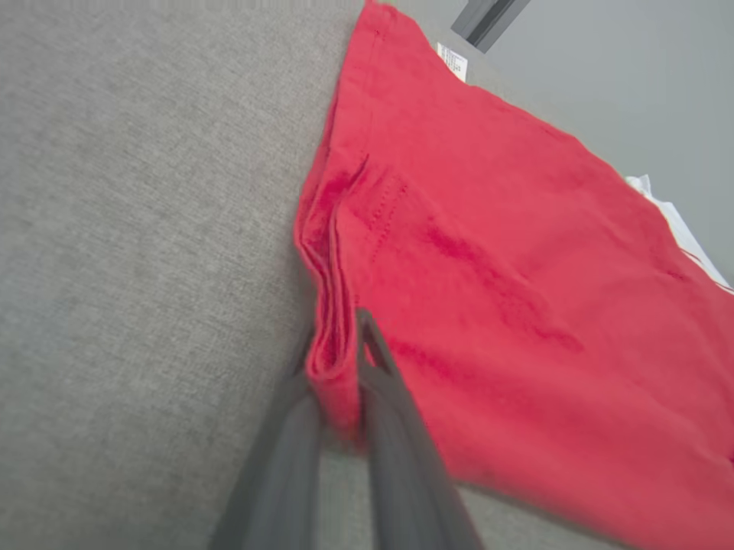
Query: Is point (475, 242) at a shallower depth than point (184, 130)?
Result: No
Query: farther from camera: point (658, 312) or the garment at pixel (508, 251)? Answer in a sentence.
Result: For point (658, 312) versus the garment at pixel (508, 251), the deeper object is point (658, 312).
Query: How far does the camera sit from point (577, 329), in millimetres? Tell me briefly.
Result: The scene depth at point (577, 329) is 173 mm.
Query: Point (152, 199) — depth, in millimetres? Tell me briefly.
Result: Point (152, 199) has a depth from the camera of 108 mm.
